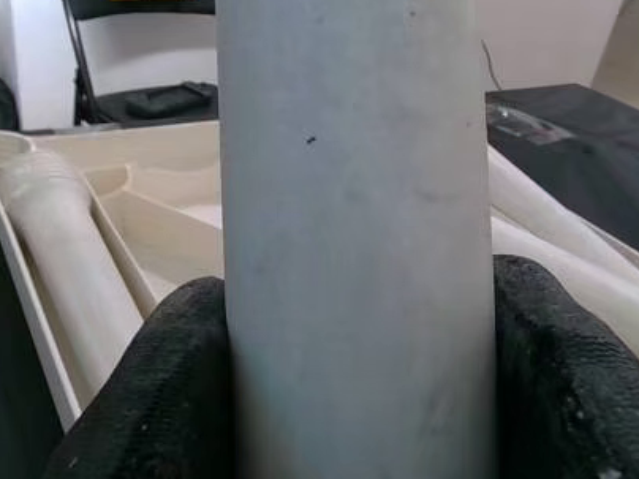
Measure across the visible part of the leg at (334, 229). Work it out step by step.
Physical size ≈ 3.3 cm
Opposite edges: (223, 231), (489, 227)
Size in pixels = √((489 − 223)² + (231 − 227)²) = 266 px
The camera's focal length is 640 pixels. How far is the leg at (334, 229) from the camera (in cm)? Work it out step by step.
Distance = focal length × physical size ÷ size in pixels = 640 × 3.3 ÷ 266 = 7.9 cm
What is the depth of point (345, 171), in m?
0.073
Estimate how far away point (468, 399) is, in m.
0.074
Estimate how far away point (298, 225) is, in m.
0.074
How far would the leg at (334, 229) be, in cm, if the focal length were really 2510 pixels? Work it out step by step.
Distance = focal length × physical size ÷ size in pixels = 2510 × 3.3 ÷ 266 = 31.1 cm
